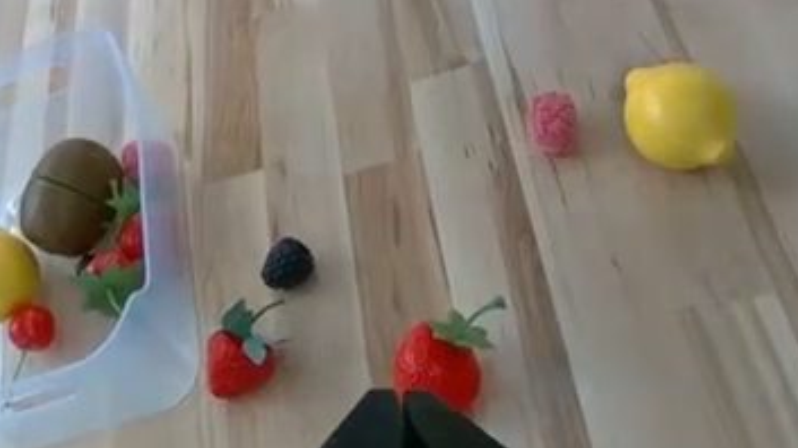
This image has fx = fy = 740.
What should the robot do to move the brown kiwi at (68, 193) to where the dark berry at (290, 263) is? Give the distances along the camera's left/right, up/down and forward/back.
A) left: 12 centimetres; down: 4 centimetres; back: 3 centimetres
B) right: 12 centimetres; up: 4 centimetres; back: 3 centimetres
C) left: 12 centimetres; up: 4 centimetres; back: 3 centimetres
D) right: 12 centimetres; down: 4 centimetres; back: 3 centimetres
D)
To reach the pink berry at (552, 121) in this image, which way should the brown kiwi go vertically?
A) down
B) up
B)
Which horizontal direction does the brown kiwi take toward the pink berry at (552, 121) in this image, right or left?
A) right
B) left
A)
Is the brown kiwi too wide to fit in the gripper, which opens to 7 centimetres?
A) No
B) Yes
A)
